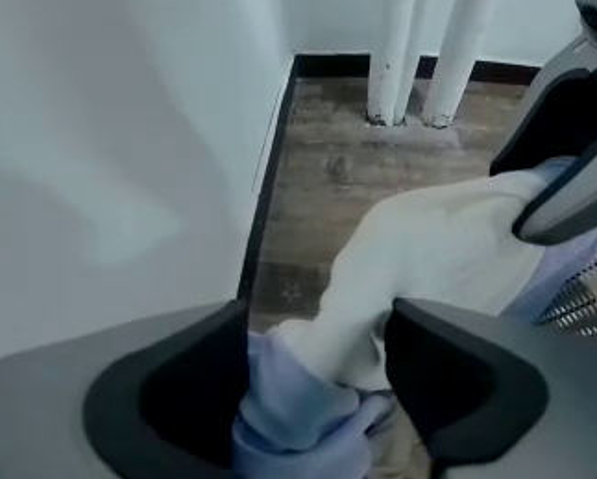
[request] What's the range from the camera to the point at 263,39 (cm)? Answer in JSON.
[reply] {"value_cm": 49.9}
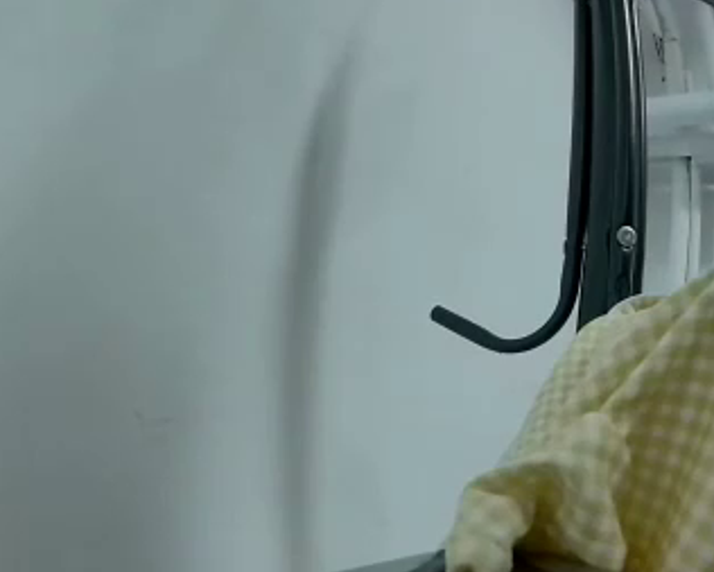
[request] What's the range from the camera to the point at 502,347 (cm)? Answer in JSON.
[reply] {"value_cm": 23.8}
